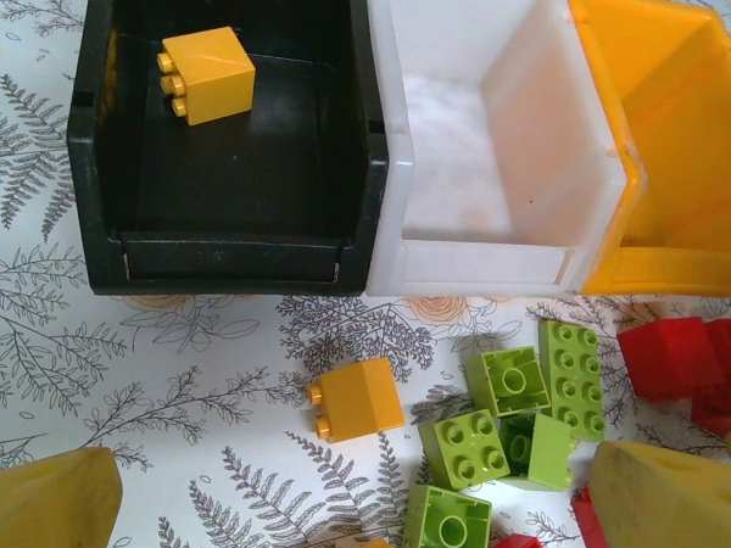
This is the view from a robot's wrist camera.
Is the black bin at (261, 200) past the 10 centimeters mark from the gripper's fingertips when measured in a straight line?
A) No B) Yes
B)
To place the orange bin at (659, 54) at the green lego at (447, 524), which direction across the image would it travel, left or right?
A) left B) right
A)
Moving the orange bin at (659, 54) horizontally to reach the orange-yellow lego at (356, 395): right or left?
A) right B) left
B)
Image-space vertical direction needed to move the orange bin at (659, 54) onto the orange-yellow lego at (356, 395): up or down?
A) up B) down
B)
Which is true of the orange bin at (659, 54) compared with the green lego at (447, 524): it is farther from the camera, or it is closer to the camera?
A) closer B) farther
B)
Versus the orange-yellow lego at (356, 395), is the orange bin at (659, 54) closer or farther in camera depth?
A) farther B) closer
A)
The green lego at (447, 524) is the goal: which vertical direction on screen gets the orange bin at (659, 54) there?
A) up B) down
B)
